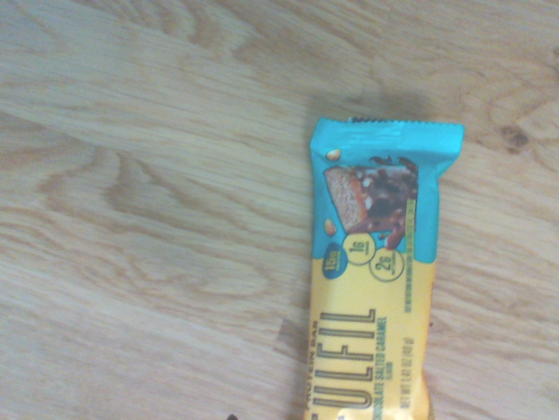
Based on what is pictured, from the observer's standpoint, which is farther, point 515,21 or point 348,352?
point 515,21

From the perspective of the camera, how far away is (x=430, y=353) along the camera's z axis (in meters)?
0.199

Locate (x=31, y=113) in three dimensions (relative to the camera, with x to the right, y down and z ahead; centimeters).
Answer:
(-9.5, -3.5, 20.4)

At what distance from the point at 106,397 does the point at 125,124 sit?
10.2 cm

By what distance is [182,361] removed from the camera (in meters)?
0.197

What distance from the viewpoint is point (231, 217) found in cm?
20.2

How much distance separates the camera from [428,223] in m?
0.185

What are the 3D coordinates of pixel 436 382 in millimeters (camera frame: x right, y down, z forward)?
(58, 66, 198)

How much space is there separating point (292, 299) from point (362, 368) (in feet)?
0.119

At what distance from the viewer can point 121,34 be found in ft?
0.682

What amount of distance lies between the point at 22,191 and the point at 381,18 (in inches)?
6.08

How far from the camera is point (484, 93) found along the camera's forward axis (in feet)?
0.690

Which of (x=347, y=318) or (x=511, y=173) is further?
(x=511, y=173)

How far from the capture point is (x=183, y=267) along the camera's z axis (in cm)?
20.0

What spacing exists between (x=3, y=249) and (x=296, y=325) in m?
0.113

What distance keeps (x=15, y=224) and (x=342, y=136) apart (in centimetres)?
12.7

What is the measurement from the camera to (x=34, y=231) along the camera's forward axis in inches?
7.88

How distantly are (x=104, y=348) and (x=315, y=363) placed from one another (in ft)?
0.257

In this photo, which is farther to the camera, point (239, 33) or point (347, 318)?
point (239, 33)

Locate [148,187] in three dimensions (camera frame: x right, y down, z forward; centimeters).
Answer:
(-5.0, -0.7, 20.2)

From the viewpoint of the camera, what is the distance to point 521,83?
21.1 centimetres
